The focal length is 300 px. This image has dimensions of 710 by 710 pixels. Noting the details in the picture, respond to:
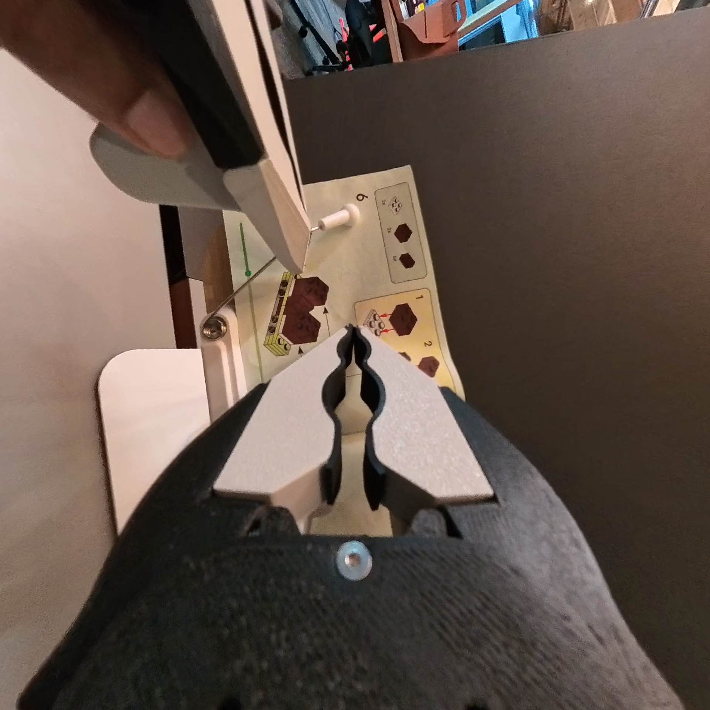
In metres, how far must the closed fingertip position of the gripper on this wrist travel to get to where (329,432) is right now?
0.08

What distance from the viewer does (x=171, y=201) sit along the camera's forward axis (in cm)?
10.4

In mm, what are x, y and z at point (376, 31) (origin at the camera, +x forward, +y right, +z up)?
(2355, 168, 2554)

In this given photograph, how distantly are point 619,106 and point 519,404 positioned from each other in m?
0.17

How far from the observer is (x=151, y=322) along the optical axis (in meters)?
0.25

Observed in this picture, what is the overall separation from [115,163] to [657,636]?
28.2 cm

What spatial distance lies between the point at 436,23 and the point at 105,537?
230.7cm

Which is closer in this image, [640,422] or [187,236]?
[640,422]

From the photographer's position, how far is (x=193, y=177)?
0.10m

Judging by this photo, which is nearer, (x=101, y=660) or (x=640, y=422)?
(x=101, y=660)

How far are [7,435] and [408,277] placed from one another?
0.24m

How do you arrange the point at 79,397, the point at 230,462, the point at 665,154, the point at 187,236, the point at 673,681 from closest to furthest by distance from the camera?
the point at 230,462
the point at 673,681
the point at 665,154
the point at 79,397
the point at 187,236

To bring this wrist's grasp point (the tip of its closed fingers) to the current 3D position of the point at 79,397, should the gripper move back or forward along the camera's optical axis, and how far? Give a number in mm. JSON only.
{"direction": "forward", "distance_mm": 50}

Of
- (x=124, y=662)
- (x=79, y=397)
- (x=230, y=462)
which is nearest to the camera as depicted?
(x=124, y=662)

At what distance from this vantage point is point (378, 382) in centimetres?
9.8

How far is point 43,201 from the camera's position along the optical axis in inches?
8.06

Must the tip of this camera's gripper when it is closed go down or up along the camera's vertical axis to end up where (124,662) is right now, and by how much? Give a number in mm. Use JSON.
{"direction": "down", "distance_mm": 55}

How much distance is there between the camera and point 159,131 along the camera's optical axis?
8.1cm

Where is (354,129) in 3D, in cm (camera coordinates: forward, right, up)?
(16.6, -0.1, 12.5)

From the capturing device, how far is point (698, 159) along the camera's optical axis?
15.4 cm

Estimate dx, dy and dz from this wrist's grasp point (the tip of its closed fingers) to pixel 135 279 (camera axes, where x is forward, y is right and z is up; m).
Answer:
(0.096, -0.183, 0.048)

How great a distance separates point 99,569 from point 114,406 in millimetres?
105

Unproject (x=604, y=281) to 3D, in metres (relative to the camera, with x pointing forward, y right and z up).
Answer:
(0.150, 0.125, 0.037)

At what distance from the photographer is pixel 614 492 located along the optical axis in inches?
5.47

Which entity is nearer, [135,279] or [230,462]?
[230,462]

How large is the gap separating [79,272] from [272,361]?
0.18 meters

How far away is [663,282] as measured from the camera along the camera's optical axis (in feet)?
0.48
